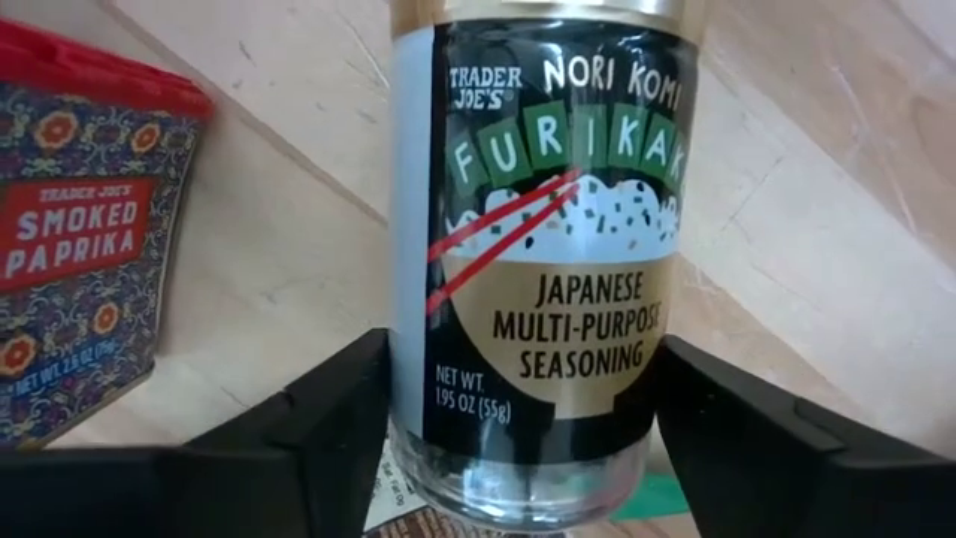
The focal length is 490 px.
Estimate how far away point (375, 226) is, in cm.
13.2
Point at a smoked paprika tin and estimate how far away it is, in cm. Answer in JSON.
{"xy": [84, 241], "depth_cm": 9.9}
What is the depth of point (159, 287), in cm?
12.9
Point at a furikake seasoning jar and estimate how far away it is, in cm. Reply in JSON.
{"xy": [531, 254], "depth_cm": 7.4}
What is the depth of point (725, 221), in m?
0.13
